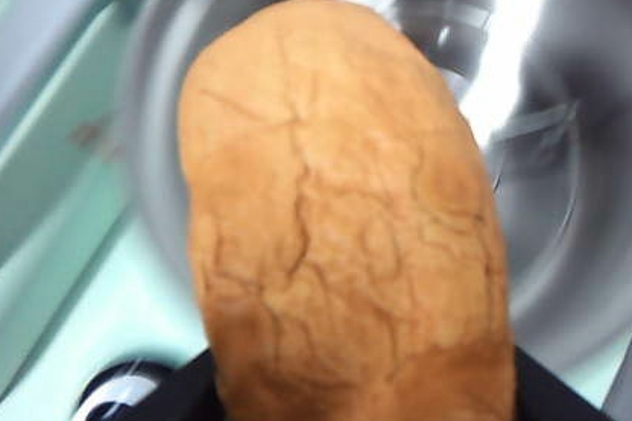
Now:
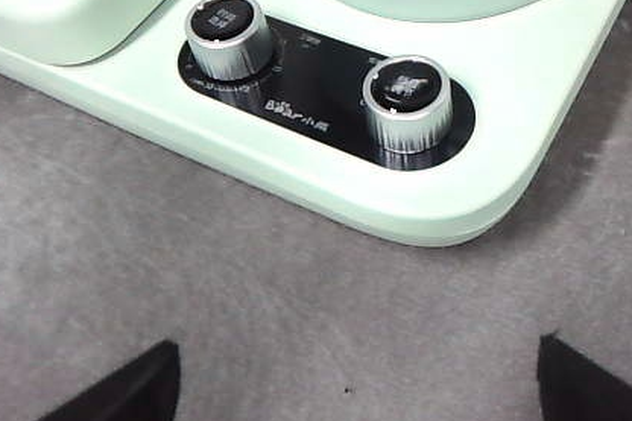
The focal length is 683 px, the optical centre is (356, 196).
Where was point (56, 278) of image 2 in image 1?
out of view
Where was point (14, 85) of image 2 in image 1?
out of view
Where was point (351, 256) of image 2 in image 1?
out of view
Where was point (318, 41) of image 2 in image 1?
hidden
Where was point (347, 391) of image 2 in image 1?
out of view
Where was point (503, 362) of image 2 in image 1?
out of view
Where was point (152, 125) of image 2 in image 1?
out of view
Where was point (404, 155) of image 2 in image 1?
out of view
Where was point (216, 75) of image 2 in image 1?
out of view
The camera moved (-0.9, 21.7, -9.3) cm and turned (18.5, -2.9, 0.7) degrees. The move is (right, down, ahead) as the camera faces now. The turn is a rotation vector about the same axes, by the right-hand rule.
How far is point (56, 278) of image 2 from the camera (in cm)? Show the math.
In image 1: out of view, so can't triangulate
Depth by eye ≈ 31.4 cm
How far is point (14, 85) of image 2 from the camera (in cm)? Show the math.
In image 1: out of view, so can't triangulate
Depth by eye ≈ 38.7 cm
